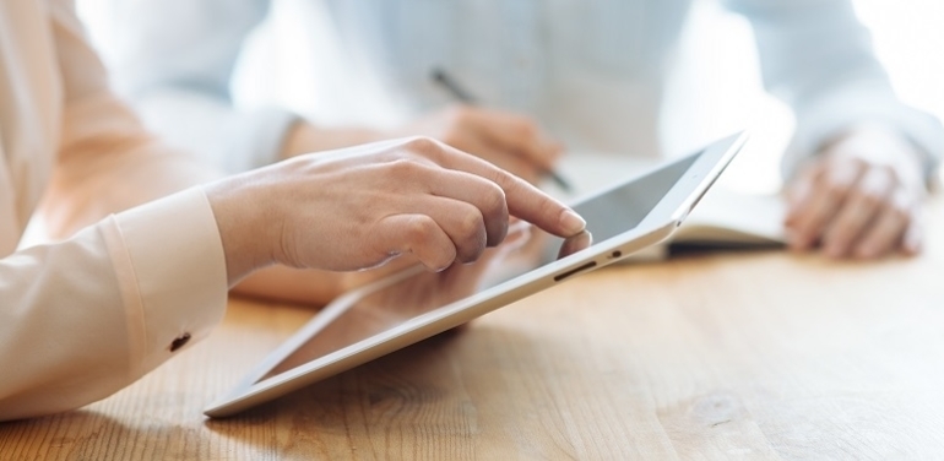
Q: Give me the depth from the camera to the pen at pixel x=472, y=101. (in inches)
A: 45.0
